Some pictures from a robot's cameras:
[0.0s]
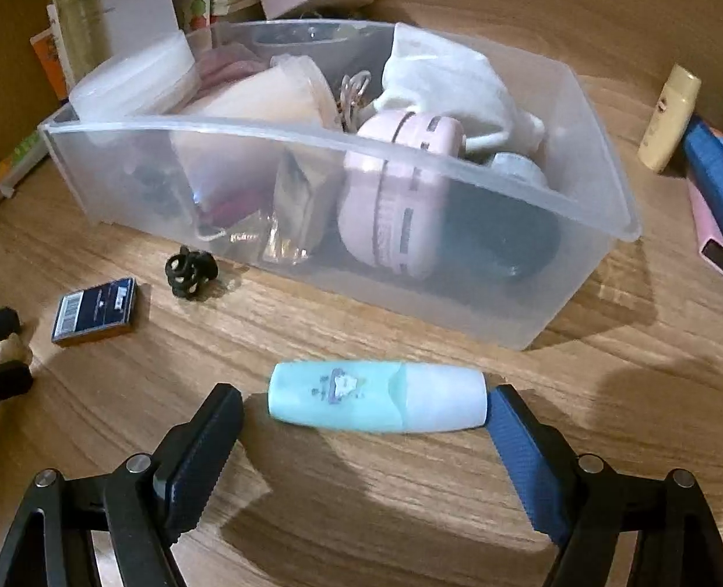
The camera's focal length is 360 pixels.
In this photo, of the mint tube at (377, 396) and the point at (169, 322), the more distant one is the point at (169, 322).
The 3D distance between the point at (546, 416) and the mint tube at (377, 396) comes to 2.6in.
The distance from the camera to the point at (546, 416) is 4.5in.
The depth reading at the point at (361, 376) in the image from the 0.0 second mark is 4.4in.
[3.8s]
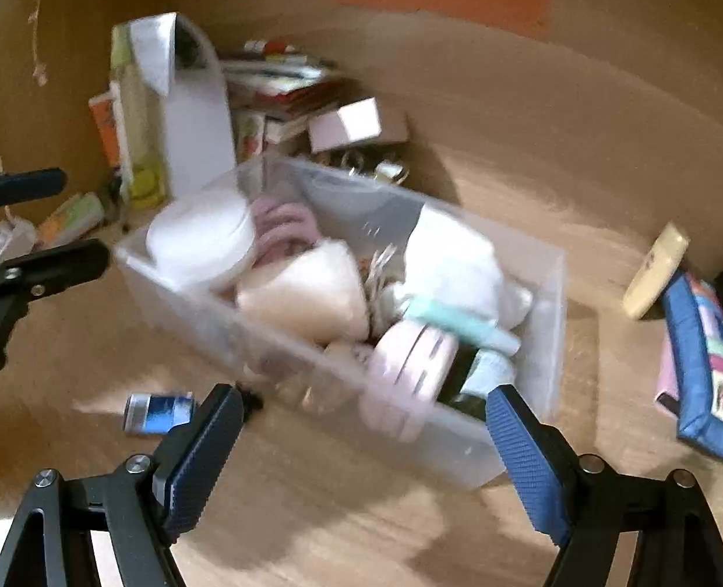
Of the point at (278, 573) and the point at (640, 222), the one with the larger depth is the point at (640, 222).
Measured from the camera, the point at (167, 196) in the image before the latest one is 5.2in away.
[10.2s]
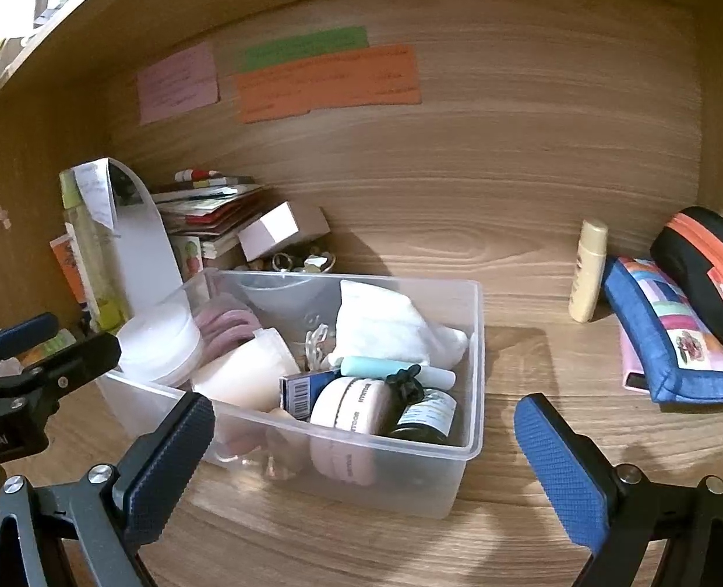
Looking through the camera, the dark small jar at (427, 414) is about 7.1in away.
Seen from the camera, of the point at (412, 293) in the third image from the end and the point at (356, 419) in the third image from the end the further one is the point at (412, 293) in the third image from the end.
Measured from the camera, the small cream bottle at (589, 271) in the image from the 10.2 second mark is 11.3in away.
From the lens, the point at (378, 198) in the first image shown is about 3.8in away.
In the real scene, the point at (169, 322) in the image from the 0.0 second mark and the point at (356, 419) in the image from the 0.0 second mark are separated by 3.6in, point to point.
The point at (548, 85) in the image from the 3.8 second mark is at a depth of 9.8in.
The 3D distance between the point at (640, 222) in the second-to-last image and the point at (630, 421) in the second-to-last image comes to 7.6in.
